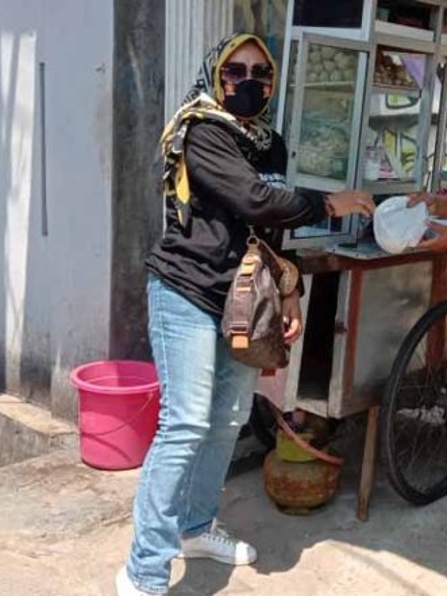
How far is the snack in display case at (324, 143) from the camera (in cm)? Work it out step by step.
Endpoints: (320, 114), (320, 177)
Actual size ≈ 23.6 cm
Apparent size = 177 − 114 = 63 px
Focal length ≈ 920 px
Distance = focal length × actual size / apparent size = 920 × 23.6 / 63 = 344.6 cm
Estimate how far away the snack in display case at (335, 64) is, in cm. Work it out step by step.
Endpoints: (307, 64), (357, 64)
Actual size ≈ 18.6 cm
Apparent size = 357 − 307 = 50 px
Distance = focal length × actual size / apparent size = 920 × 18.6 / 50 = 342.2 cm
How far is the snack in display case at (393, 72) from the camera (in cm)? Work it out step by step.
Endpoints: (374, 82), (417, 82)
Actual size ≈ 16.7 cm
Apparent size = 417 − 374 = 43 px
Distance = focal length × actual size / apparent size = 920 × 16.7 / 43 = 357.3 cm
